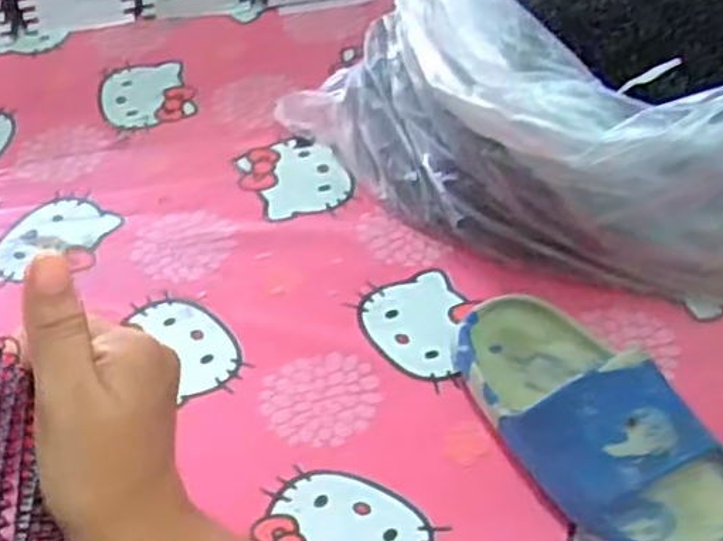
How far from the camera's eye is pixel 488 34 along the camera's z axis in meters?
0.483

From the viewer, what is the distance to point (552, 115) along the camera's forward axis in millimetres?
455

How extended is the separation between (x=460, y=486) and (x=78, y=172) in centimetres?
36.1

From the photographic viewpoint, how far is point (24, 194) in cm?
61.8

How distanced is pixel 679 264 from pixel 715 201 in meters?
0.046

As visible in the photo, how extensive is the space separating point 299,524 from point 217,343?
132 mm

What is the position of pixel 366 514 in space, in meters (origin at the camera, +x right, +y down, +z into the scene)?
(0.002, 0.127, 0.450)

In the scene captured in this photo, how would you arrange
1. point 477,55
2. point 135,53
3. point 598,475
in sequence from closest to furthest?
point 598,475, point 477,55, point 135,53

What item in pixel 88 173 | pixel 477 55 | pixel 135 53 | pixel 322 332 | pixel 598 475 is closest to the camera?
pixel 598 475

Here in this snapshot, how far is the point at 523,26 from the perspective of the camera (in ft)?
1.579

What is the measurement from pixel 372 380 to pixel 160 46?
0.383 meters

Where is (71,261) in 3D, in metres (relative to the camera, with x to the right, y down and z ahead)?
(-0.195, -0.006, 0.582)

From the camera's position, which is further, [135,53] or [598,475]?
[135,53]

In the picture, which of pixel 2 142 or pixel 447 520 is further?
pixel 2 142

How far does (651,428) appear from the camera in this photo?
1.403 feet

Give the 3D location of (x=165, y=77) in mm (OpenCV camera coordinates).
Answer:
(-158, -152, 710)

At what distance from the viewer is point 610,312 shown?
53.4 cm

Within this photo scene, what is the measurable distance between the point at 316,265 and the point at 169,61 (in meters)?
0.259

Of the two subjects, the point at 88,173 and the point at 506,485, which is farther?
the point at 88,173

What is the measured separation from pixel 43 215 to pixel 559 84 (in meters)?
0.353

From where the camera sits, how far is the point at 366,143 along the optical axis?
618 mm

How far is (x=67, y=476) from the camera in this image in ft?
0.967

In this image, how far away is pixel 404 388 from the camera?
19.84 inches
